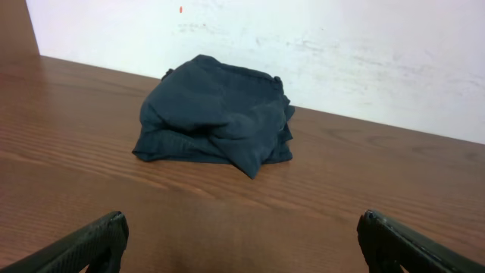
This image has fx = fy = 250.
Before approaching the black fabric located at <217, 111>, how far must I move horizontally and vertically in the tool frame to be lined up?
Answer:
Left by 37 mm, down by 48 mm.
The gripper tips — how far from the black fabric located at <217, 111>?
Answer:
Roughly 263 mm.
